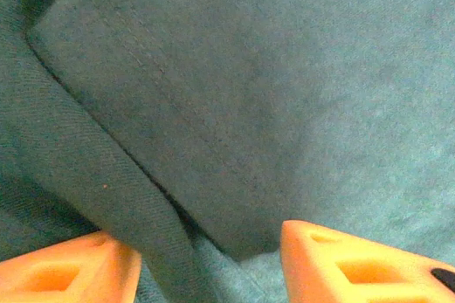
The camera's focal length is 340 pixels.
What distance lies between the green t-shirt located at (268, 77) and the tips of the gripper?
48 mm
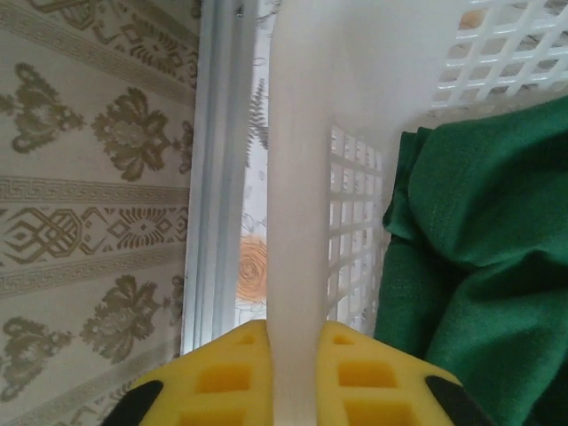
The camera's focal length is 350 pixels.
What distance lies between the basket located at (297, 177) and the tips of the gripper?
44 mm
